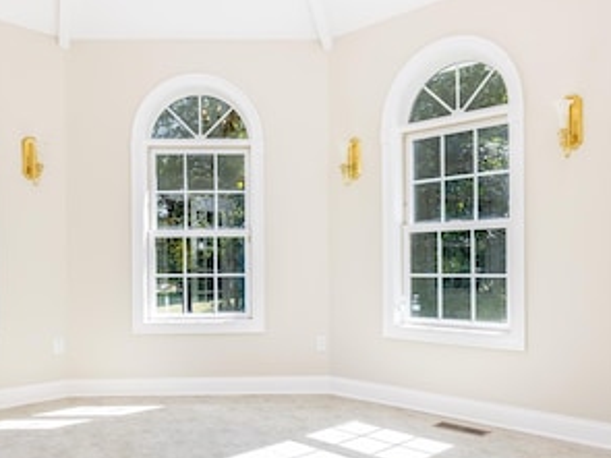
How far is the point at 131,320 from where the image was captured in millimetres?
4789

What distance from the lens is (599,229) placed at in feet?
11.2

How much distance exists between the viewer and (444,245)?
425 centimetres

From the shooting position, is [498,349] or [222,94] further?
[222,94]

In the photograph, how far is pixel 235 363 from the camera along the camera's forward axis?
15.6ft

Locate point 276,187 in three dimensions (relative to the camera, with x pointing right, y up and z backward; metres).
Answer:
(-0.23, 0.32, -4.83)

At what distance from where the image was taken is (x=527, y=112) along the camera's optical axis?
375 cm

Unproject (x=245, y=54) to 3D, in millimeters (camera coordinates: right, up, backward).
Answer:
(-481, 1396, -4900)

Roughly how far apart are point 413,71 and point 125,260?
8.87ft

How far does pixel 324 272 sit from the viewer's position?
4.78 meters

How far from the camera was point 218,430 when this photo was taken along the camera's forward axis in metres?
3.74

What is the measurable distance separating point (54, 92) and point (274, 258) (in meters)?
2.21

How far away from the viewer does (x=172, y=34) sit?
4872mm

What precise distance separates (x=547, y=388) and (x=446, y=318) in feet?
2.87

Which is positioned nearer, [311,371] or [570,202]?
[570,202]

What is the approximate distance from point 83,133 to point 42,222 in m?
0.79

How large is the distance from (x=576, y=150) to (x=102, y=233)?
357cm

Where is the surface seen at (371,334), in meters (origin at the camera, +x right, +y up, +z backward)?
(0.52, -0.84, -4.52)

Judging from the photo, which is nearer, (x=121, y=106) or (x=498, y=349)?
(x=498, y=349)

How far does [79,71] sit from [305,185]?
2050mm

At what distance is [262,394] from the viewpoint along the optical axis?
15.3 feet
